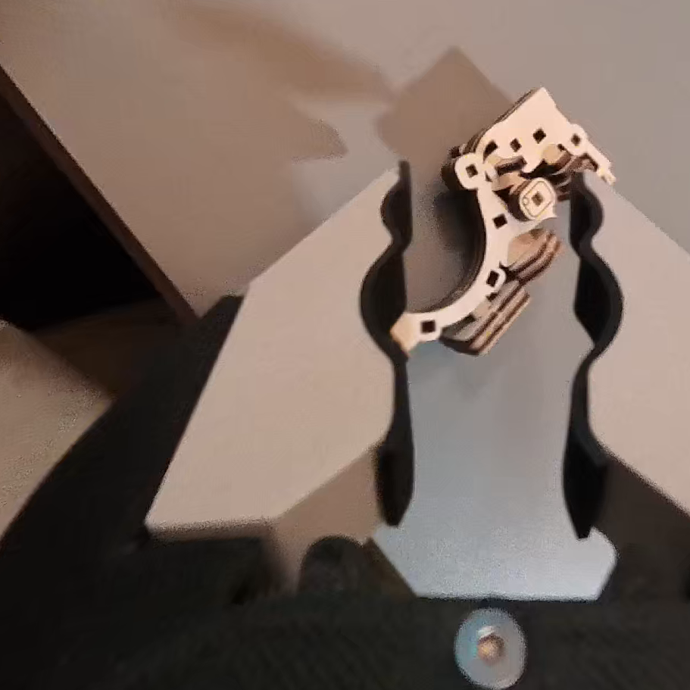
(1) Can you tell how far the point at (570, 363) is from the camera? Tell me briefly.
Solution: The point at (570, 363) sits 18 centimetres from the camera.
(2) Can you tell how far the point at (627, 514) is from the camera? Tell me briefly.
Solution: The point at (627, 514) sits 7 centimetres from the camera.
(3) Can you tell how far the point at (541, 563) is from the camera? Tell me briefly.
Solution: The point at (541, 563) sits 18 centimetres from the camera.
